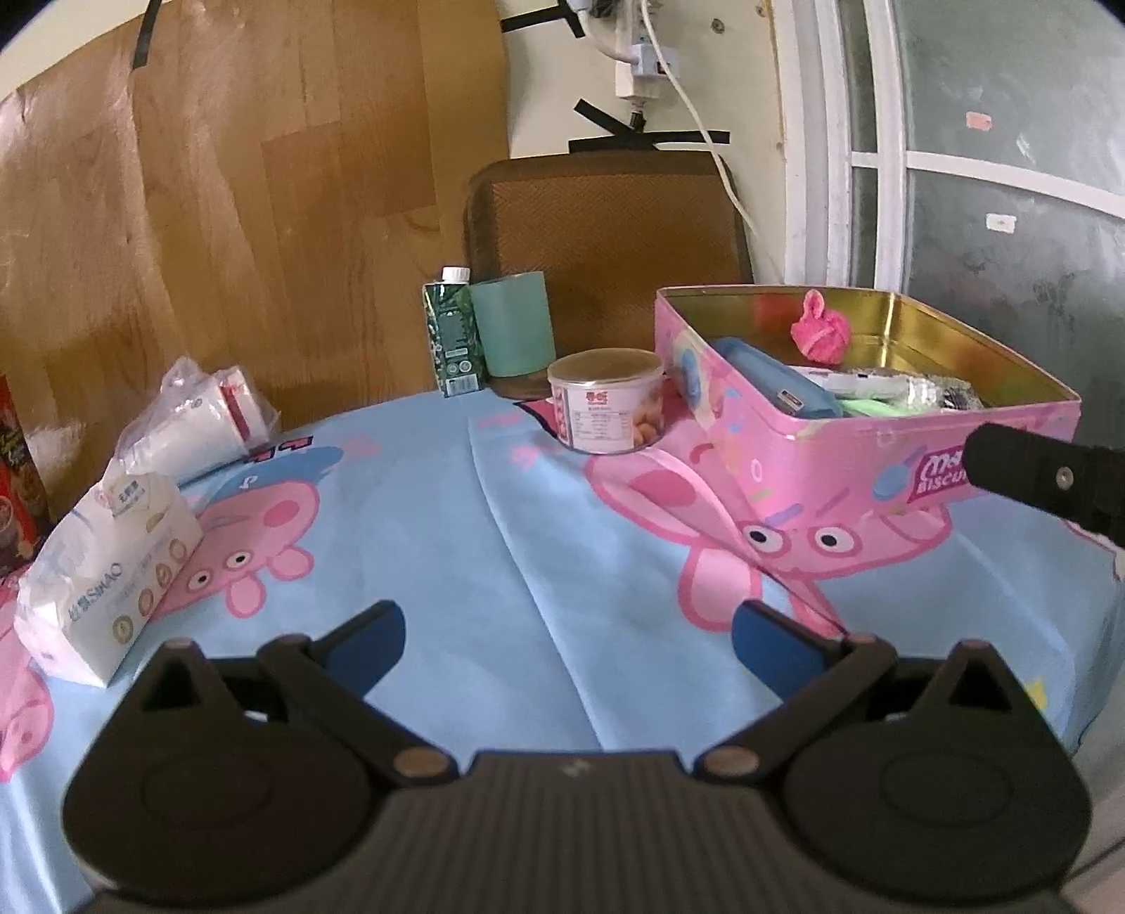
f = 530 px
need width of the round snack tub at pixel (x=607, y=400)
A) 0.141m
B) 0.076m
B) 0.076m
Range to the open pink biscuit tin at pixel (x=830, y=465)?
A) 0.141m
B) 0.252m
B) 0.252m
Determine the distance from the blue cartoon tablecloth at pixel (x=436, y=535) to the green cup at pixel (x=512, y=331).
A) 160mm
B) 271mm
B) 271mm
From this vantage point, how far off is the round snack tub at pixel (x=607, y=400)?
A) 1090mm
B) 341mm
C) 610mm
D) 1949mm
B) 341mm
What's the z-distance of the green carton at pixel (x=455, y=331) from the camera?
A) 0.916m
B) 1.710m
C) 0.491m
C) 0.491m
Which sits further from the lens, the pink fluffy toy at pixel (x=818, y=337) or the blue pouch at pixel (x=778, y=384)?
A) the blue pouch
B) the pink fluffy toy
B) the pink fluffy toy
